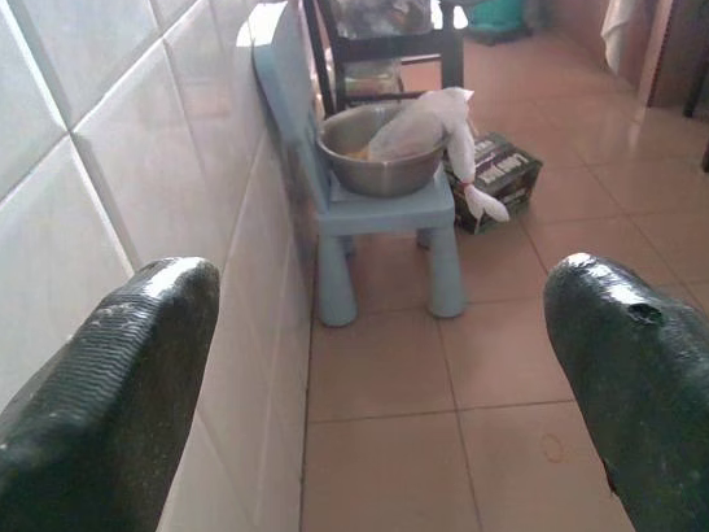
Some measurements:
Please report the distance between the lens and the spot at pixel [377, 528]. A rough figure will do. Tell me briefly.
About 820mm from the camera.
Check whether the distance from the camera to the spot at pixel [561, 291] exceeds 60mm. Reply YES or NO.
YES.
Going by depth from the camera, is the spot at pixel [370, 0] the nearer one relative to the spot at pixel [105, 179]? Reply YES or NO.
NO.
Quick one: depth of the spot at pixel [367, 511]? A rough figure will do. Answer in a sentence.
It's roughly 836mm from the lens.
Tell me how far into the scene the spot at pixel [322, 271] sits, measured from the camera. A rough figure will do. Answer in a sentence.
It's roughly 1038mm from the lens.
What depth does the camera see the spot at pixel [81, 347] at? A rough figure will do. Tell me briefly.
Approximately 66mm.
